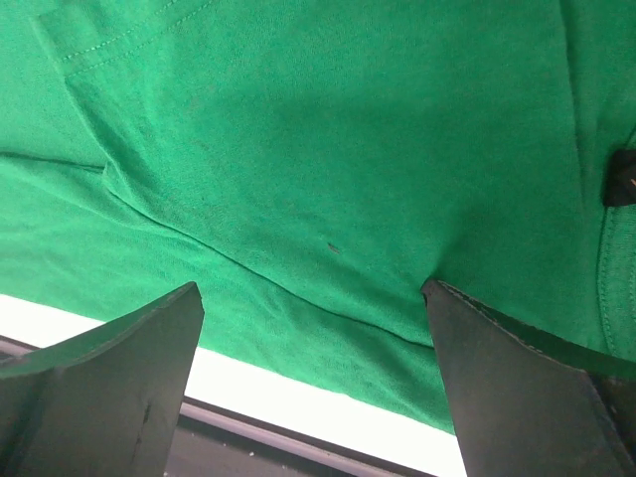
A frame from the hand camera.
### How much distance separates the camera from the small black label seen at x=621, y=178? Measure in centimetres.
Around 11.9cm.

### Range to the spot at x=147, y=338? Measure in centimetres.
Around 10.1cm.

### I want to know how far the small black label seen at x=621, y=178 is from the green cloth seen at x=348, y=130. Measure in centimetres.
Around 8.8cm.

### How far does the spot at x=435, y=135 lie from the point of view of this shot? Measure in centimetres.
Around 13.3cm.

### For my depth test, please say which of the spot at x=491, y=410 and the green cloth seen at x=348, y=130 is the farther object.
The green cloth seen at x=348, y=130.

